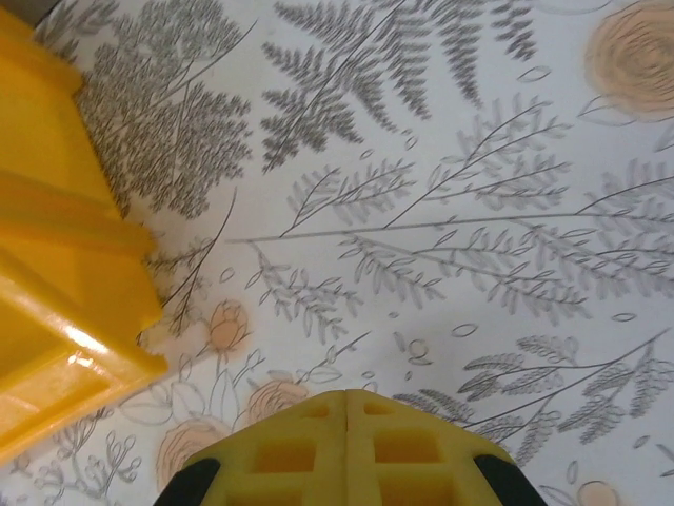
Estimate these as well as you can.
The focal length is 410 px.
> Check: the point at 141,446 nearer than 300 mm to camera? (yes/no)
Yes.
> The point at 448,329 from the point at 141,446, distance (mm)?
131 mm.
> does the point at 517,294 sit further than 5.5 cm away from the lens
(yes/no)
Yes.
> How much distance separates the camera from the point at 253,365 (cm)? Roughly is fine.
16 cm.
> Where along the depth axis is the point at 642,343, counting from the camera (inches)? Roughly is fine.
5 in.
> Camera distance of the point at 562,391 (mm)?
127 mm.
